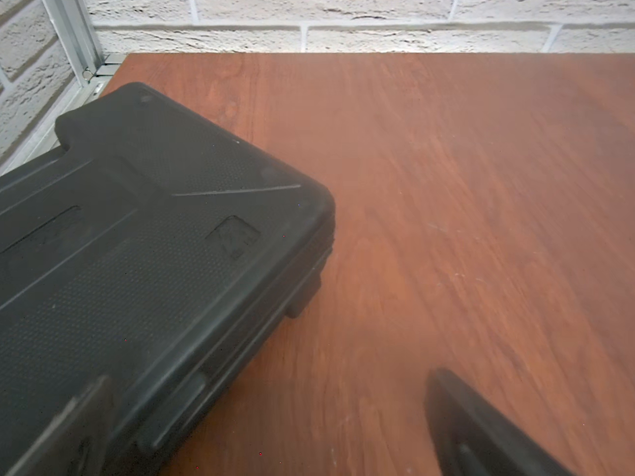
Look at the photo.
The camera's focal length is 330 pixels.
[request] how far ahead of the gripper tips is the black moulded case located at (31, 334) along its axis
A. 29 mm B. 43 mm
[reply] A.
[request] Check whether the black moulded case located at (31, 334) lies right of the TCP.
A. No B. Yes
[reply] A.
